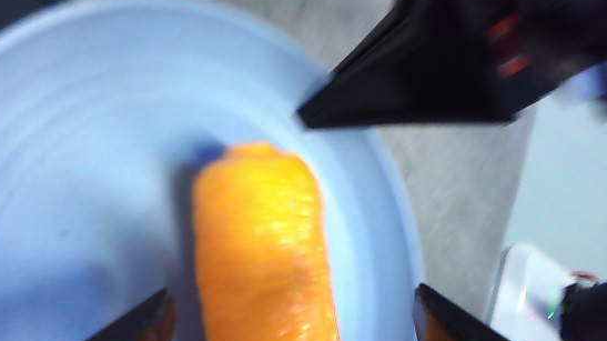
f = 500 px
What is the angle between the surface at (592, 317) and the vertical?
Approximately 7°
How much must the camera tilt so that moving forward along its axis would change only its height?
Approximately 39°
